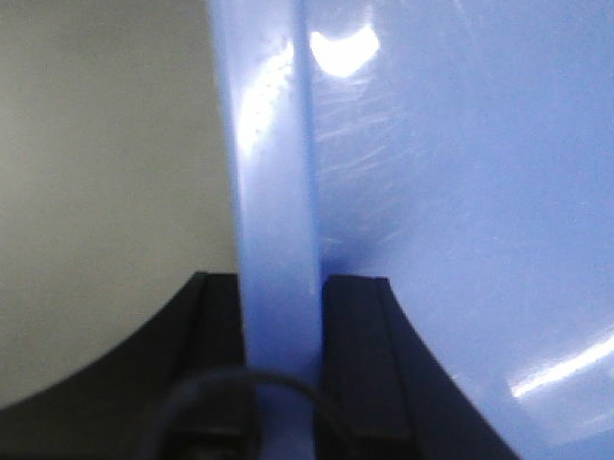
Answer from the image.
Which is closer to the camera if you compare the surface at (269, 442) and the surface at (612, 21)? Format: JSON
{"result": "surface at (269, 442)"}
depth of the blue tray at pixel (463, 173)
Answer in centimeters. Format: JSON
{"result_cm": 16.3}
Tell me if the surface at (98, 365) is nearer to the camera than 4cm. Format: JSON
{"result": false}
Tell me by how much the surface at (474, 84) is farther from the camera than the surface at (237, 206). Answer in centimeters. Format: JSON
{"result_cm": 6.8}
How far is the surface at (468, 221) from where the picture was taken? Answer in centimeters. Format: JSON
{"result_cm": 16.8}
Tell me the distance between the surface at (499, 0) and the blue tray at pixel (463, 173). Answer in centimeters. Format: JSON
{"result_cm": 4.6}
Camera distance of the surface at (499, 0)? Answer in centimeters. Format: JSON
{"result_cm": 14.8}
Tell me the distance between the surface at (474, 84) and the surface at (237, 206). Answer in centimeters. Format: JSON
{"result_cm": 9.5}
